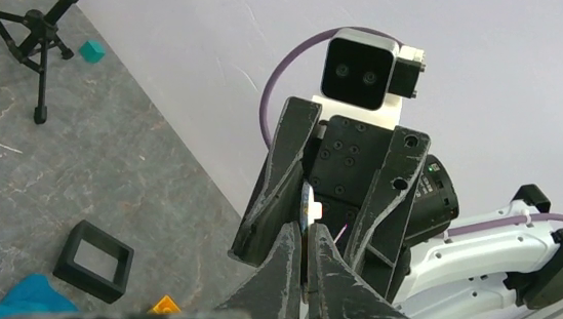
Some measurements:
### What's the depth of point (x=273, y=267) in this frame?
Roughly 10.3 centimetres.

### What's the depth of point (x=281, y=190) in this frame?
Roughly 20.7 centimetres.

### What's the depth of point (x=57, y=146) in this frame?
Roughly 56.9 centimetres.

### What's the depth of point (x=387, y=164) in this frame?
Roughly 23.5 centimetres.

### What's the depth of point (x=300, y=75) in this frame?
Roughly 80.6 centimetres.

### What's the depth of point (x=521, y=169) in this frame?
Roughly 72.1 centimetres.

